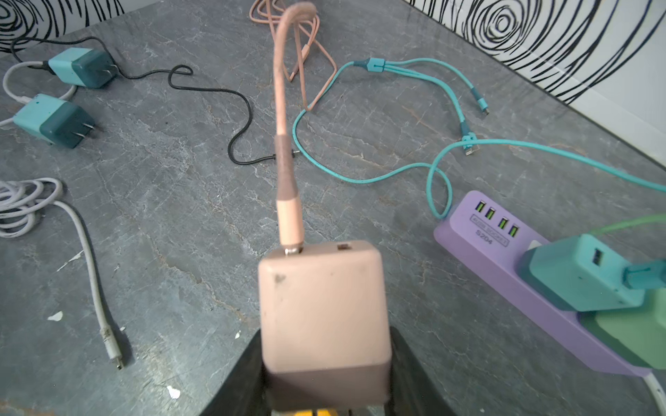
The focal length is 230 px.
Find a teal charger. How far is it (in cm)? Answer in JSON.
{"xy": [574, 269], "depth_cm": 14.5}
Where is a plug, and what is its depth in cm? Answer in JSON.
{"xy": [84, 67], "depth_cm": 26.8}
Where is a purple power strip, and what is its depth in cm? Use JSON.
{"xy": [472, 237], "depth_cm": 19.6}
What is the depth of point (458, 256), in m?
0.216
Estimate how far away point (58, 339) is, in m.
0.183
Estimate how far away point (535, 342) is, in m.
0.193
